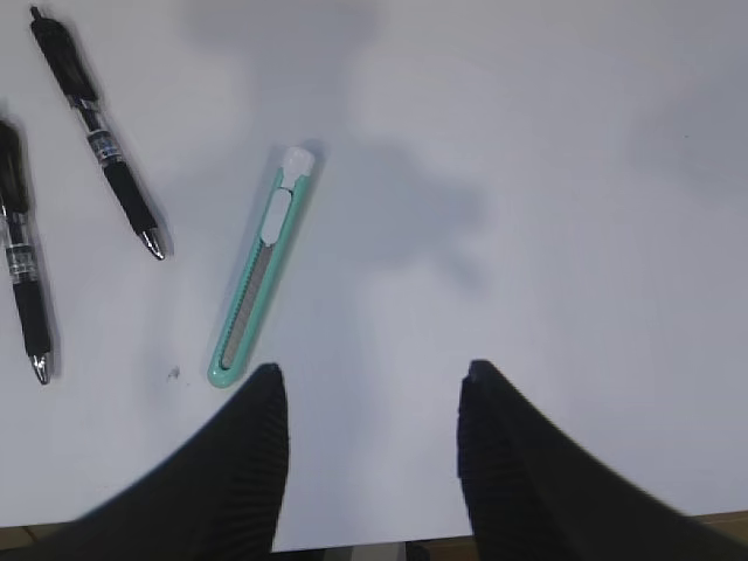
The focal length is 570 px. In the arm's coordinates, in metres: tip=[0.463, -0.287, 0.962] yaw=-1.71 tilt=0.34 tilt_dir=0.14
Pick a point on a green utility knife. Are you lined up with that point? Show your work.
Green utility knife: pixel (253, 295)
Spot straight below the gripper: (397, 273)
Error right in the picture ≈ -0.072 m
Error up in the picture ≈ -0.010 m
Picture right, in the arm's axes = (cos(yaw), sin(yaw)) = (cos(-1.71), sin(-1.71)) = (-0.139, -0.990)
Picture up, in the arm's axes = (-sin(yaw), cos(yaw)) = (0.990, -0.139)
Move = error right * picture right + error up * picture up = -0.072 * (-0.139, -0.990) + (-0.010) * (0.990, -0.139) = (0.000, 0.073) m
Goal = tip + move = (0.463, -0.287) + (0.000, 0.073) = (0.463, -0.214) m
Distance to move = sqrt(0.000^2 + 0.073^2) = 0.073 m
Lined up (within 0.02 m)? 0.073 >= 0.02, so no
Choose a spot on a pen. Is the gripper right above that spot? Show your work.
Pen: pixel (53, 37)
Spot straight below the gripper: (397, 273)
Error right in the picture ≈ -0.177 m
Error up in the picture ≈ 0.121 m
Picture right, in the arm's axes = (cos(yaw), sin(yaw)) = (cos(-1.71), sin(-1.71)) = (-0.139, -0.990)
Picture up, in the arm's axes = (-sin(yaw), cos(yaw)) = (0.990, -0.139)
Move = error right * picture right + error up * picture up = -0.177 * (-0.139, -0.990) + 0.121 * (0.990, -0.139) = (0.144, 0.158) m
Goal = tip + move = (0.463, -0.287) + (0.144, 0.158) = (0.607, -0.129) m
Distance to move = sqrt(0.144^2 + 0.158^2) = 0.214 m
Lined up (within 0.02 m)? 0.214 >= 0.02, so no
